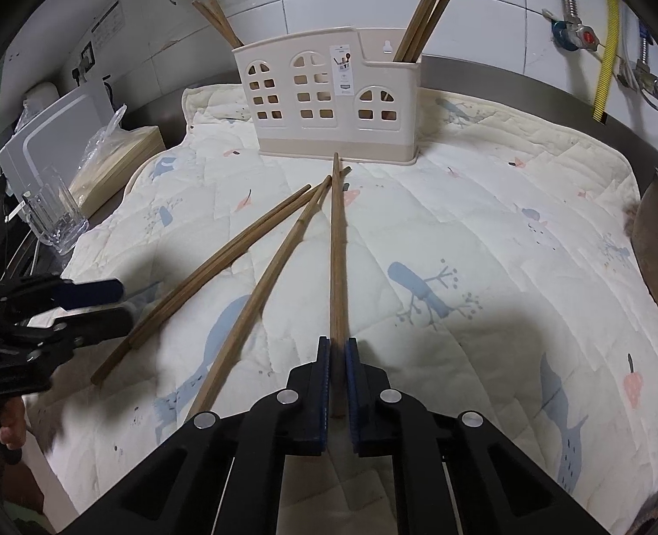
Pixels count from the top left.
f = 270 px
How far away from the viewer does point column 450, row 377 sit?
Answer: Estimated at 11.0 cm.
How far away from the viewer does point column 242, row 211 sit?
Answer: Estimated at 22.3 cm.
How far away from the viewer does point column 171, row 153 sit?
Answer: Estimated at 34.7 cm.
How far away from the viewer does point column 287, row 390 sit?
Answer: Estimated at 8.0 cm.
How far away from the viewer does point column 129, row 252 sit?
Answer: Estimated at 21.2 cm.
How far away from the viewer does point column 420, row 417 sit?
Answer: Estimated at 6.6 cm.
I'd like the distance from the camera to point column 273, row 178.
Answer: I'd estimate 25.8 cm.
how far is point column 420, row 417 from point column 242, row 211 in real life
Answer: The distance is about 20.9 cm.
